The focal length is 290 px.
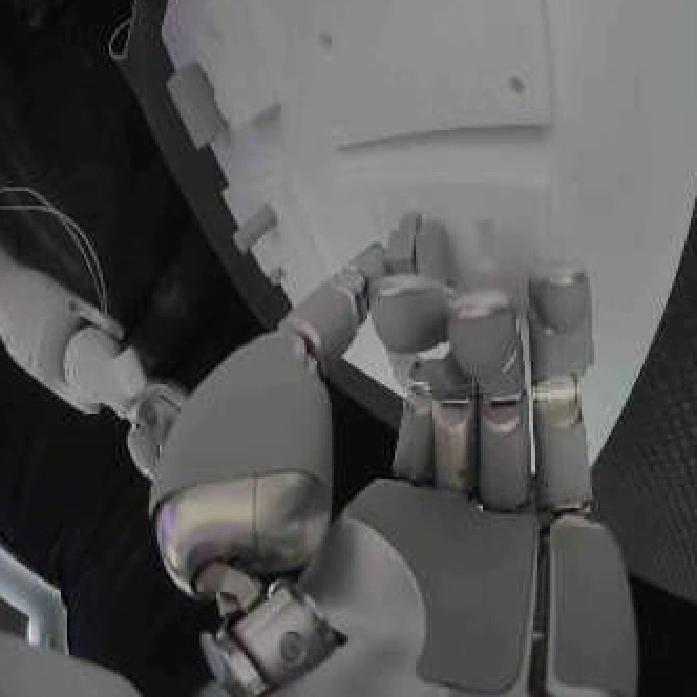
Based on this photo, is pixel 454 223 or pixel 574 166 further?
pixel 454 223

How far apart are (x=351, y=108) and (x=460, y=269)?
0.261 feet

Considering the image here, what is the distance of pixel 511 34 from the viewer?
0.052 meters

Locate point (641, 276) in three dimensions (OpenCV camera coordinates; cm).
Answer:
(10.5, -1.9, 6.7)

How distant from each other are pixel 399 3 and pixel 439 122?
0.038 metres

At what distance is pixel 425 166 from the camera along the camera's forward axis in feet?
0.369

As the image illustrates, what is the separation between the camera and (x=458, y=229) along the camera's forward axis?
0.113m

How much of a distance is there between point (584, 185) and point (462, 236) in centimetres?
5.4

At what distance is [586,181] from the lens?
67 mm

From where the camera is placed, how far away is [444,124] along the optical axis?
0.086 m

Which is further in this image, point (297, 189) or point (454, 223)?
point (297, 189)

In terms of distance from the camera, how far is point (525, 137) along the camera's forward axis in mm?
74

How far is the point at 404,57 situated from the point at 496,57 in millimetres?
34

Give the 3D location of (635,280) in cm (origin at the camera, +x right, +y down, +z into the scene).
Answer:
(10.4, -1.8, 7.0)

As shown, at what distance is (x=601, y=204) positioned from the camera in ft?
0.220

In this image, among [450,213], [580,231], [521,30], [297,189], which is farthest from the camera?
[297,189]

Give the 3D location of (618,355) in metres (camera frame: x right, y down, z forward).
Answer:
(0.120, 0.005, 0.092)

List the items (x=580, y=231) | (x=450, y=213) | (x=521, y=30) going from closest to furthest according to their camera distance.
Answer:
(x=521, y=30)
(x=580, y=231)
(x=450, y=213)

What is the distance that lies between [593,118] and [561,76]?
1.4 centimetres

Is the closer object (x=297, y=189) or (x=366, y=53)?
(x=366, y=53)

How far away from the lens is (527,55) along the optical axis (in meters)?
0.052

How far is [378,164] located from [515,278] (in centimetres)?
8.0

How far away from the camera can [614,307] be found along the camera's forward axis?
8.3 cm
